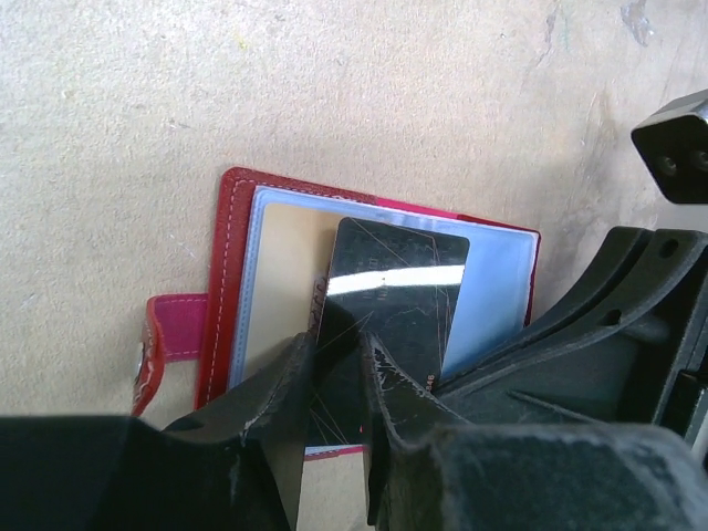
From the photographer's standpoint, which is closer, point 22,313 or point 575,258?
point 22,313

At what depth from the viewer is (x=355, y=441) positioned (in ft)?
0.539

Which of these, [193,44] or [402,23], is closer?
[193,44]

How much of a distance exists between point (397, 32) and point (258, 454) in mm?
161

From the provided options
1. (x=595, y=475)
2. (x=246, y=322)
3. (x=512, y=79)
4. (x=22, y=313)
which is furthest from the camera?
(x=512, y=79)

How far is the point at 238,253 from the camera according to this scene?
0.140 metres

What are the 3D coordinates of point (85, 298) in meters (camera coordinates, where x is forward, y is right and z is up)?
(0.122, -0.078, -0.008)

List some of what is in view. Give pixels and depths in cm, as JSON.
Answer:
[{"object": "black card", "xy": [398, 277], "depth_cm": 16.1}, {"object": "open red card holder", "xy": [227, 277], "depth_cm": 13.9}, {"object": "bench", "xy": [332, 89], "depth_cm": 15.5}]

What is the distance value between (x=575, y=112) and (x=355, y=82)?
0.139 metres

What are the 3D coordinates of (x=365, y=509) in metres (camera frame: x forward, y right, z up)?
(0.186, 0.003, -0.105)

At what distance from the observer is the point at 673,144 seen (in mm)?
174

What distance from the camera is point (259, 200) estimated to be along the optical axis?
14.0 cm

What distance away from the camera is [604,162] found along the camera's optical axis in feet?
0.819

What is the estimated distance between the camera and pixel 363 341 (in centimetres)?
13.5

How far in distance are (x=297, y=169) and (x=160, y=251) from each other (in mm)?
53

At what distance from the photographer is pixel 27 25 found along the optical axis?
4.27 inches

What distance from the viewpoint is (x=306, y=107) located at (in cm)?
15.0

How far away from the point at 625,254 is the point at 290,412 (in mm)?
155
